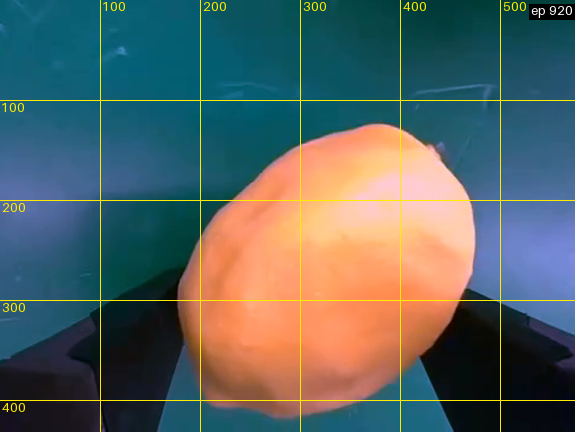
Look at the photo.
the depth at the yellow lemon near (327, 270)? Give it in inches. 2.8
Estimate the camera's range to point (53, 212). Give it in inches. 4.1
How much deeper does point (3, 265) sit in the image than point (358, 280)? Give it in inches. 1.3
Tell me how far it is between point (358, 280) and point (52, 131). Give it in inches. 3.5
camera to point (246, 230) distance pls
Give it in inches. 2.9
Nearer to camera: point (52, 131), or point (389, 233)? point (389, 233)
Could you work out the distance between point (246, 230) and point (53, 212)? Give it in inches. 2.6
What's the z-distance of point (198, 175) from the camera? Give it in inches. 4.2
